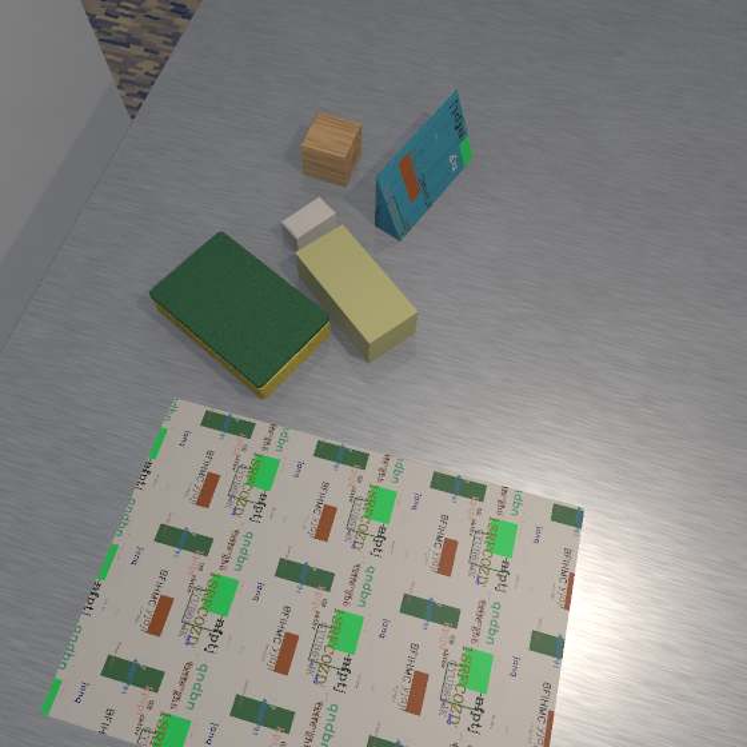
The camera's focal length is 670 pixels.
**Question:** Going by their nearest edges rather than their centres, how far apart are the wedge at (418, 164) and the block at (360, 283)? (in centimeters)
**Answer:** 3.4

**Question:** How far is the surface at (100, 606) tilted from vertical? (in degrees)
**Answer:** 90

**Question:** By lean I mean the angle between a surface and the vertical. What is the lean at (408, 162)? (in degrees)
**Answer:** 23

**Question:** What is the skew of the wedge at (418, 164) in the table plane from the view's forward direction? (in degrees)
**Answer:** 34

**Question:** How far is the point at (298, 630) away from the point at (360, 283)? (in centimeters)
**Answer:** 23.7

